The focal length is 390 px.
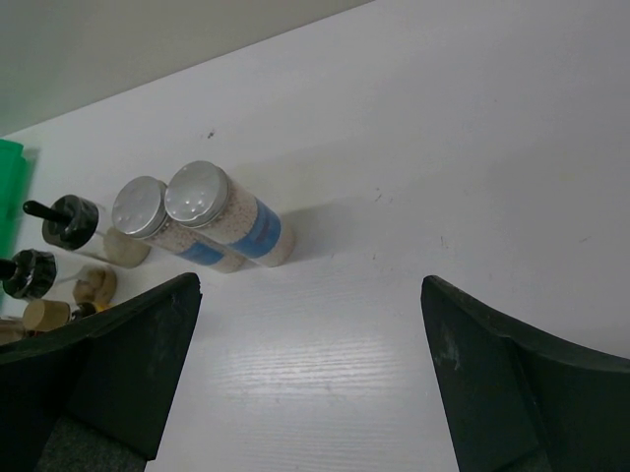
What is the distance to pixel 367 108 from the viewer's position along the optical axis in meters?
0.47

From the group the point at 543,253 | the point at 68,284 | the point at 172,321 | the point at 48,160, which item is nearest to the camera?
the point at 172,321

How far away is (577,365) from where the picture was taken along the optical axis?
0.06 metres

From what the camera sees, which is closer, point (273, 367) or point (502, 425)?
point (502, 425)

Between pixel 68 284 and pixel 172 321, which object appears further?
pixel 68 284

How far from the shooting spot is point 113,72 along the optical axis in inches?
24.47

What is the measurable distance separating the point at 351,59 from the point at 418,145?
16.6 centimetres

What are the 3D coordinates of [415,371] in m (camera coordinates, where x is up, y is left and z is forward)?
(-0.128, -0.085, 0.355)

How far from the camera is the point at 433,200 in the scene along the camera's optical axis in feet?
1.32

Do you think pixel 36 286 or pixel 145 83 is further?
pixel 145 83

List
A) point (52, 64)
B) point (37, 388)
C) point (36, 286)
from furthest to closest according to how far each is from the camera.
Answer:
point (52, 64) > point (36, 286) > point (37, 388)

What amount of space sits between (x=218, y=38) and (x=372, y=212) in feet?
1.23

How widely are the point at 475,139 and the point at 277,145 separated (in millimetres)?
241

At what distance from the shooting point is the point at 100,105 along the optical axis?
26.59 inches

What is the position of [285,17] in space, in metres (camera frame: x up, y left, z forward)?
(0.309, 0.054, 0.547)

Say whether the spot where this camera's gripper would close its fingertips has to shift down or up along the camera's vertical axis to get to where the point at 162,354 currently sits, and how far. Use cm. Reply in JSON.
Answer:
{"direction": "down", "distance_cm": 1.8}

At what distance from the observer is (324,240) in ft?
1.42

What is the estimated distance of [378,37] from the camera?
50.2cm

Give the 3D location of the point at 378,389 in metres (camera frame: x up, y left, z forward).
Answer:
(-0.147, -0.051, 0.362)

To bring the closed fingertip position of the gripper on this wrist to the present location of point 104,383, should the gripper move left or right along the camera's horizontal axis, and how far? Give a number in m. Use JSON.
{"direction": "left", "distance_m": 0.045}

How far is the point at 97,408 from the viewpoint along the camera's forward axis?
0.283 ft

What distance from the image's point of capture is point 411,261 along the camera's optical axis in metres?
0.39

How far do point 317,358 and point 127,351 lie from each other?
1.025 feet

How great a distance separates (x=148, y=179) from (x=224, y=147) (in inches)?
7.81

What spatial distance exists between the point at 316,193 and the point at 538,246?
9.40 inches

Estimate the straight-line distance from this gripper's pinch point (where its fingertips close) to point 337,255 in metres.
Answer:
0.27

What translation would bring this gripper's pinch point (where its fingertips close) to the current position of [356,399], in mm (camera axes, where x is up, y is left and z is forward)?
(-139, -37, 216)
